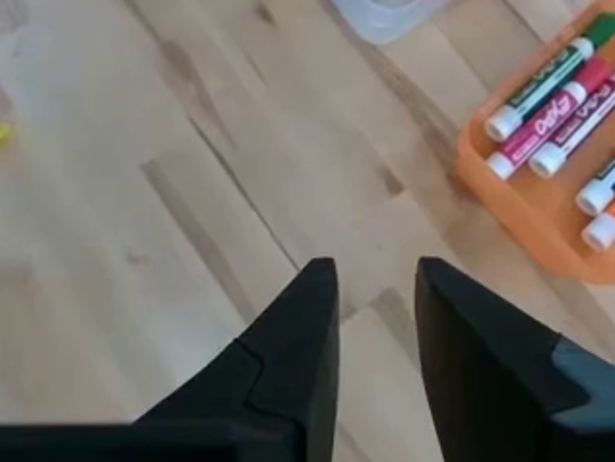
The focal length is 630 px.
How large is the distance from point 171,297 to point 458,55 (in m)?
0.248

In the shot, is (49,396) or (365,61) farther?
(365,61)

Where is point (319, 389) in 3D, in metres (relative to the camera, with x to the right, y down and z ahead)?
(0.001, 0.017, 0.071)

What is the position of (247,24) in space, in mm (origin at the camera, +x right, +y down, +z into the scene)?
(-41, -141, 425)

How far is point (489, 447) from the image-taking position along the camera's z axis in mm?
80

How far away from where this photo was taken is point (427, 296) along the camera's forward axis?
10.4cm

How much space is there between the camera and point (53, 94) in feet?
1.360

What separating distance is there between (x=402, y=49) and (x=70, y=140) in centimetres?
22.8

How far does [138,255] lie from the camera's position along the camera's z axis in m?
0.400

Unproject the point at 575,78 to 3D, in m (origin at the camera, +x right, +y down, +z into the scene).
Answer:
(0.177, -0.101, 0.406)

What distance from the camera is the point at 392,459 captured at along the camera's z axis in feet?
1.263

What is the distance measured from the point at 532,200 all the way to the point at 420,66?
0.382ft

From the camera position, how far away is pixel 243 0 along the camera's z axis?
42.8 centimetres

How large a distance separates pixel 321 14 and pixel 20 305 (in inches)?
10.58

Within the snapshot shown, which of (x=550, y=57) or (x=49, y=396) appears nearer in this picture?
(x=49, y=396)

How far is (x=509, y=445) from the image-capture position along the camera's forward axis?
0.240ft

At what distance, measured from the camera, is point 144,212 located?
15.92 inches

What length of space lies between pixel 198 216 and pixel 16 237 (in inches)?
4.45

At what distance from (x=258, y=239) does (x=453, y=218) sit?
0.410 feet

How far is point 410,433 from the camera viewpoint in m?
0.388
